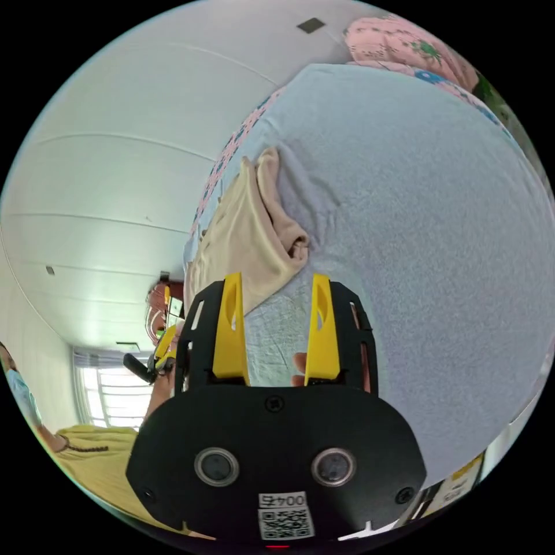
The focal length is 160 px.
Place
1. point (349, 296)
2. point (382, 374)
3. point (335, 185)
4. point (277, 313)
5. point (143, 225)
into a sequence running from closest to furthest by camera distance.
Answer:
point (349, 296), point (382, 374), point (335, 185), point (277, 313), point (143, 225)

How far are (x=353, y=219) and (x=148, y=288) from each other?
67.91 inches

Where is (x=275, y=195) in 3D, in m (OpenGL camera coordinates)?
(-0.003, 0.143, -0.241)

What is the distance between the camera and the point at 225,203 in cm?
41.9

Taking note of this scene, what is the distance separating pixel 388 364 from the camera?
12.6cm

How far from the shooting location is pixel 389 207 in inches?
5.35

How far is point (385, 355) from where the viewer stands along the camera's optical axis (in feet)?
0.427

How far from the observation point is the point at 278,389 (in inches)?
1.92

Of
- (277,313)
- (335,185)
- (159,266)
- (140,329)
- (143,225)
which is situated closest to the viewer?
(335,185)

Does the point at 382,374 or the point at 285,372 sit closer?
the point at 382,374

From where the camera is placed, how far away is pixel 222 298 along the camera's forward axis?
0.092m

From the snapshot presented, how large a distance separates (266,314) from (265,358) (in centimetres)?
8.1

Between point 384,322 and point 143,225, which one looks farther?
point 143,225

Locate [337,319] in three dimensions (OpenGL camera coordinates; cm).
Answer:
(3.2, -2.0, -8.0)

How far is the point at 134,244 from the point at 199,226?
66.7 cm

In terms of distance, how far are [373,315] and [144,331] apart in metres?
2.729

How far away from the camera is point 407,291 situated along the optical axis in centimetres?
12.3

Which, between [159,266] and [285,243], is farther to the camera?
[159,266]

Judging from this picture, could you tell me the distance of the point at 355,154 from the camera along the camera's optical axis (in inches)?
6.34

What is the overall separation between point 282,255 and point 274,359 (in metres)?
0.175

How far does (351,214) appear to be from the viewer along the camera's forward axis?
0.171 meters

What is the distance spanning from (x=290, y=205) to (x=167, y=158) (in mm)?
866

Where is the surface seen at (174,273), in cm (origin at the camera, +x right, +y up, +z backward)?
(-91.3, 7.6, -125.7)
